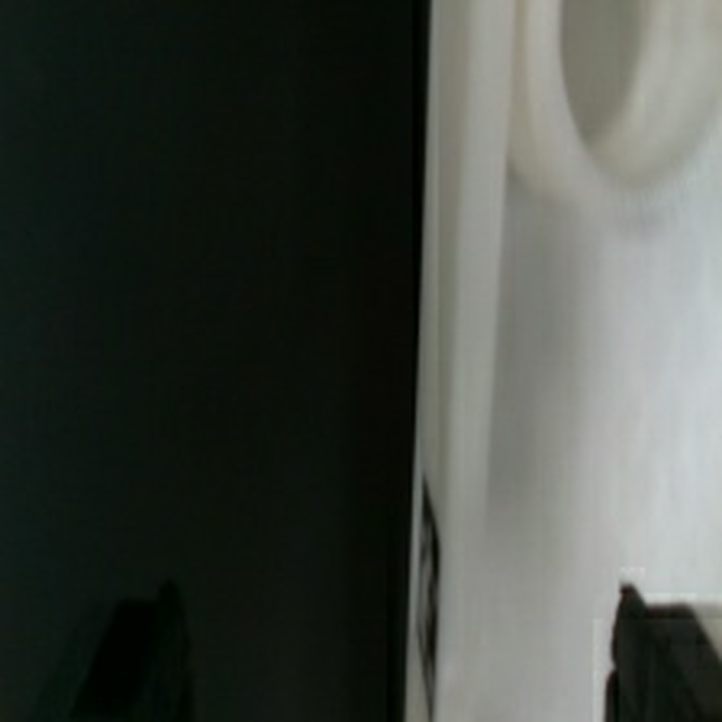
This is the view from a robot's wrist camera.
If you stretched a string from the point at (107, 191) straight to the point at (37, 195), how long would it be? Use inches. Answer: I'd say 0.7 in.
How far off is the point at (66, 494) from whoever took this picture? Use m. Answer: That's 0.136 m.
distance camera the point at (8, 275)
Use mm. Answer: 127 mm.
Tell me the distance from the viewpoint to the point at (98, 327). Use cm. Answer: I'd say 13.0 cm.
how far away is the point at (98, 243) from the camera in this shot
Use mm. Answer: The point at (98, 243) sits about 127 mm away.
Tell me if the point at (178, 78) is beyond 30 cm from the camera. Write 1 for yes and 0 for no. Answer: 0
